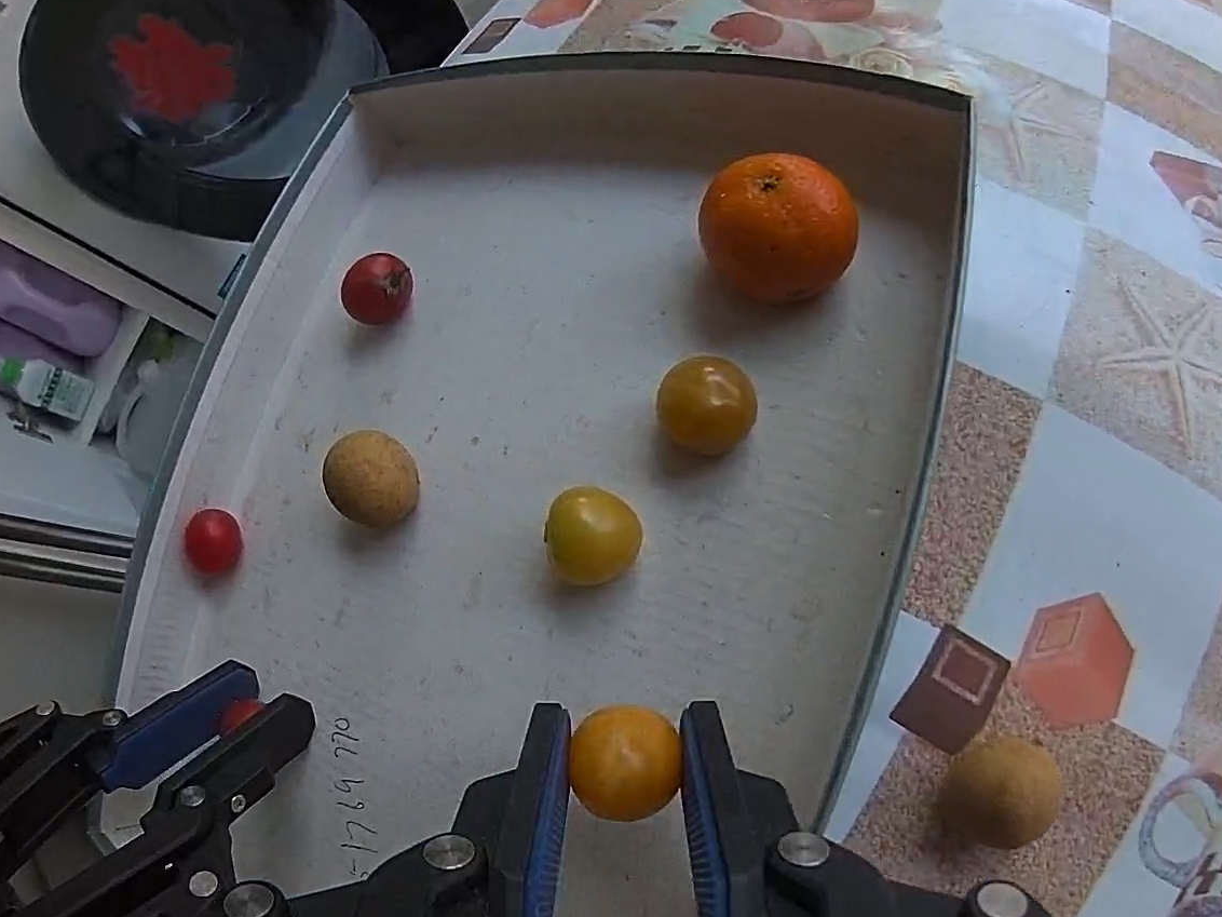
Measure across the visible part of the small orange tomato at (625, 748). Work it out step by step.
Actual size ≈ 2.1 cm
Endpoints: (625, 704), (625, 822)
Size in the image = 822 - 704 = 118 px
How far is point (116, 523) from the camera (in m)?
0.56
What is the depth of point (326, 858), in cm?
17.0
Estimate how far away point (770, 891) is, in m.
0.07
